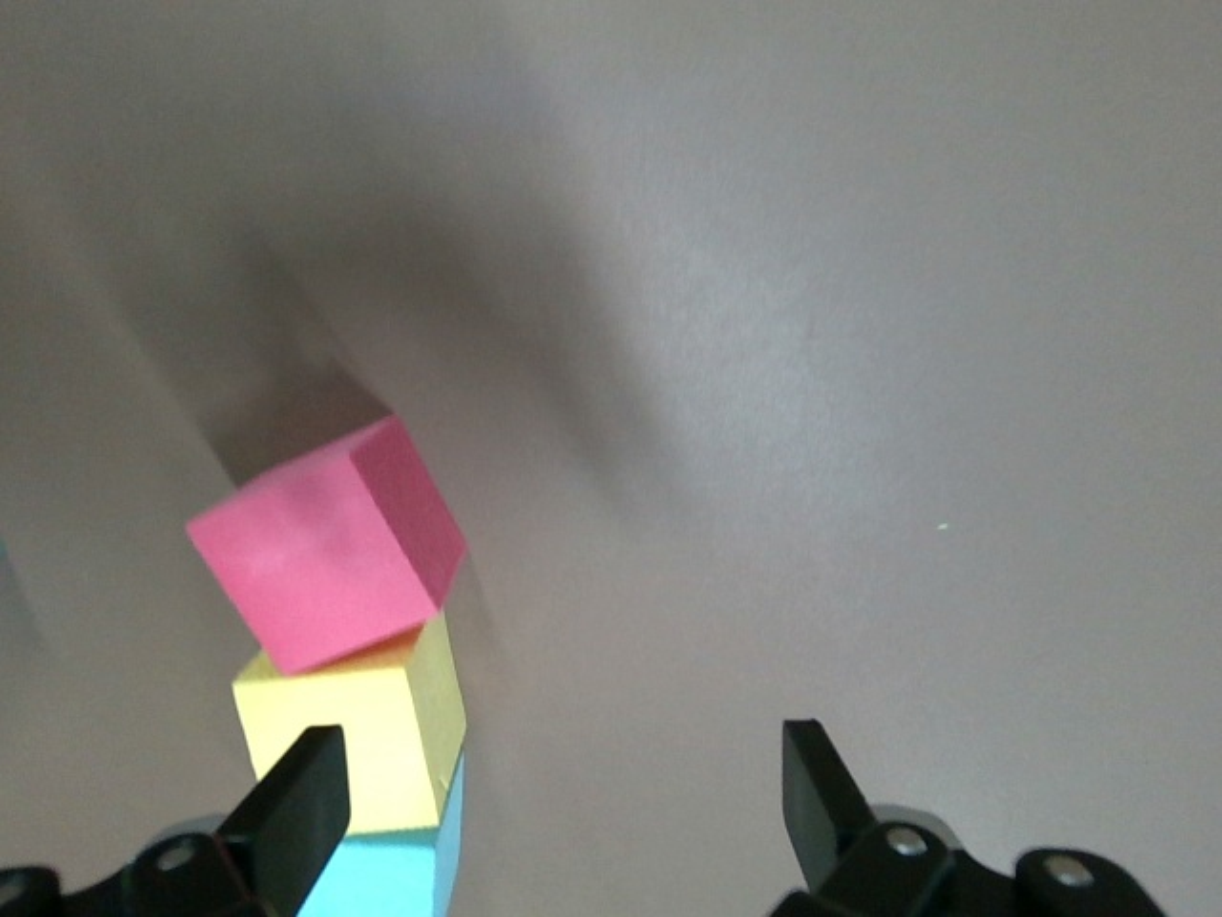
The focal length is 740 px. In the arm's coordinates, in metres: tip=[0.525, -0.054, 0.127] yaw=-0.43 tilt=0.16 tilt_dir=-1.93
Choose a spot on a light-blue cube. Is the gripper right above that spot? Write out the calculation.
Light-blue cube: pixel (390, 872)
Going straight down, the gripper lands at: (580, 521)
Gap right in the picture ≈ -0.068 m
Gap up in the picture ≈ -0.107 m
Picture right, in the arm's axes = (cos(yaw), sin(yaw)) = (cos(-0.43), sin(-0.43)) = (0.909, -0.417)
Picture up, in the arm's axes = (-sin(yaw), cos(yaw)) = (0.417, 0.909)
Move = gap right · picture right + gap up · picture up = -0.068 · (0.909, -0.417) + (-0.107) · (0.417, 0.909) = (-0.106, -0.069) m
Target = tip + move = (0.525, -0.054) + (-0.106, -0.069) = (0.419, -0.123) m
Distance to move = √((-0.106)² + (-0.069)²) = 0.126 m
Lined up (within 0.02 m)? 0.126 ≥ 0.02, so no
